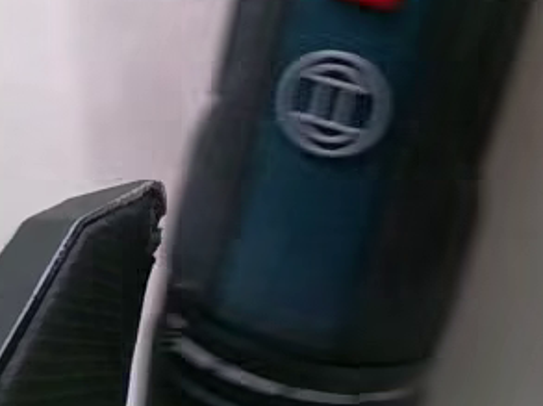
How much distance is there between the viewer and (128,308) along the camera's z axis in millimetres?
95

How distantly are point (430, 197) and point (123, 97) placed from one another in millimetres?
54

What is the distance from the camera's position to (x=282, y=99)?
7.9 cm

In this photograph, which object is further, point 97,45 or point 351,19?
point 97,45

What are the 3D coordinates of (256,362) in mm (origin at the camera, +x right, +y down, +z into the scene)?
(-1, 18, 86)

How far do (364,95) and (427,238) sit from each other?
1.9cm

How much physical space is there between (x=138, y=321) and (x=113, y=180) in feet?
0.089

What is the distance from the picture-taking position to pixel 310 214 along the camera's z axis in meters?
0.081

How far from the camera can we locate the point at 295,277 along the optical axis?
8.3 centimetres

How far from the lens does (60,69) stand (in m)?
0.115

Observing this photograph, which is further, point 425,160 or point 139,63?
point 139,63

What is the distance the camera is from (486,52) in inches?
3.06

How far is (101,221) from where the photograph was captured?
8.6 centimetres

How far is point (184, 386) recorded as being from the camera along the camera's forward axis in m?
0.091

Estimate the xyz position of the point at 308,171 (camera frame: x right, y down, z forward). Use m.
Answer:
(0.004, -0.004, 0.080)
